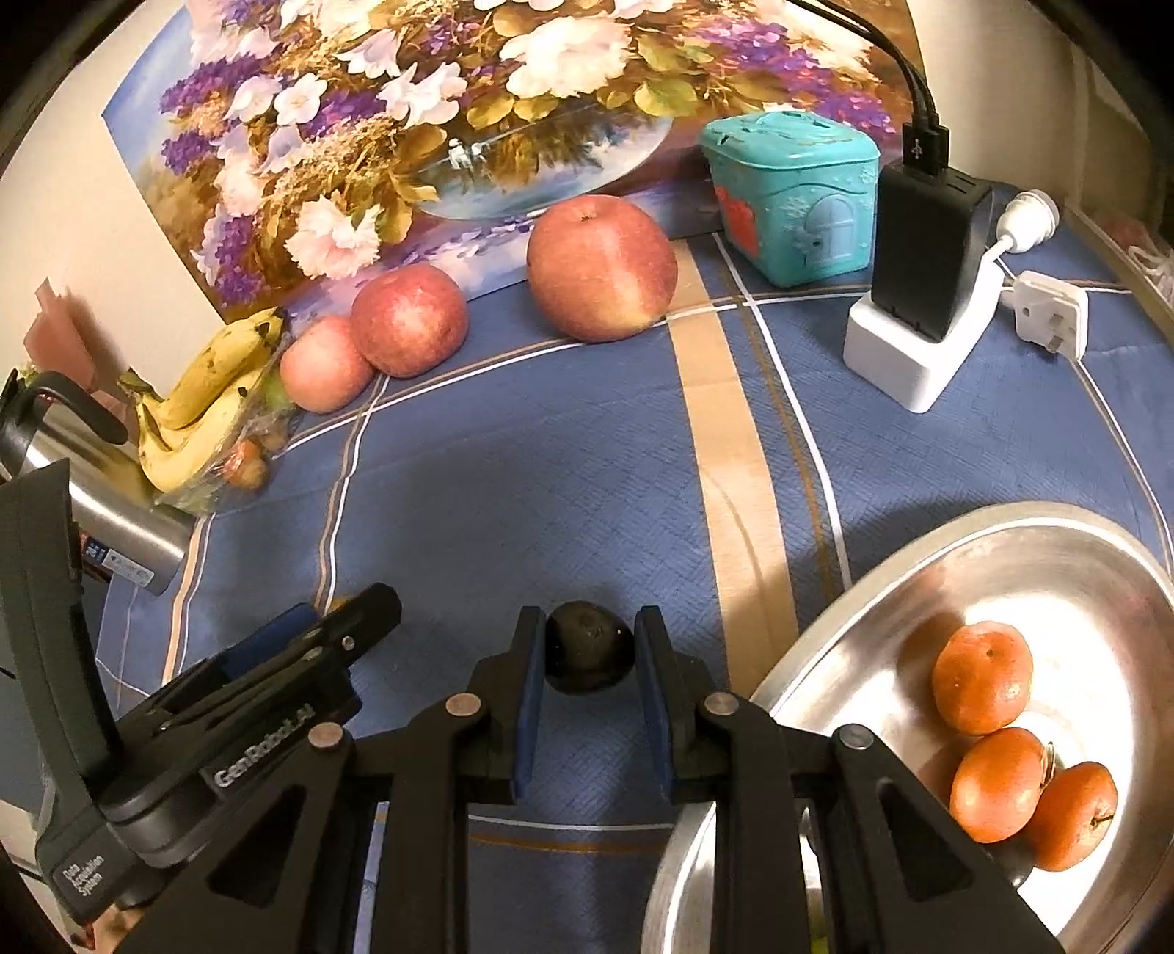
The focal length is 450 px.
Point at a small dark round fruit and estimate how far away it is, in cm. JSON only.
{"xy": [588, 650], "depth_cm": 11.5}
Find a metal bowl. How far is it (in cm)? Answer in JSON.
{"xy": [881, 588], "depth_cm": 10.2}
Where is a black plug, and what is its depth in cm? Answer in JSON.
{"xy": [925, 294], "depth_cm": 11.9}
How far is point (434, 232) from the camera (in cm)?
25.2
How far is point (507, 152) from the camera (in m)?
0.212
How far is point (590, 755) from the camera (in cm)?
13.5
